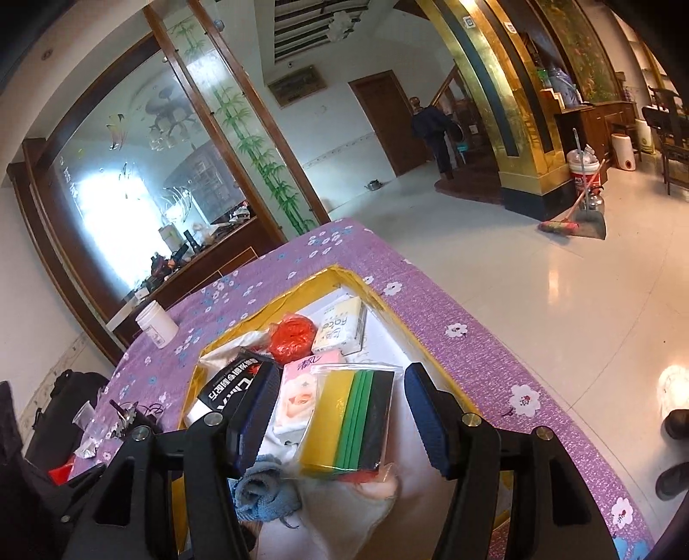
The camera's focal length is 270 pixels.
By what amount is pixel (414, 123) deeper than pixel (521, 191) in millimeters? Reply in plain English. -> 908 mm farther.
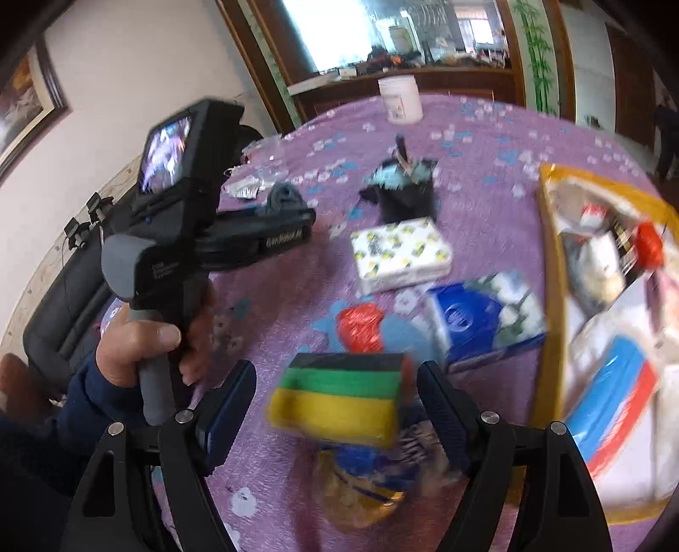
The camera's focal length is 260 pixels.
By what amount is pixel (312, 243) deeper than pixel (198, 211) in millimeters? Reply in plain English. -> 156 mm farther.
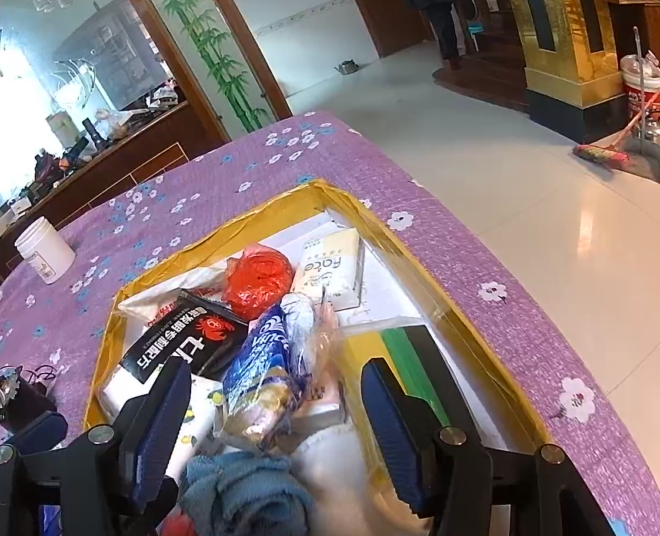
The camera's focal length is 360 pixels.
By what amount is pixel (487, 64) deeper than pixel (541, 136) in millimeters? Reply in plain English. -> 623 mm farther.
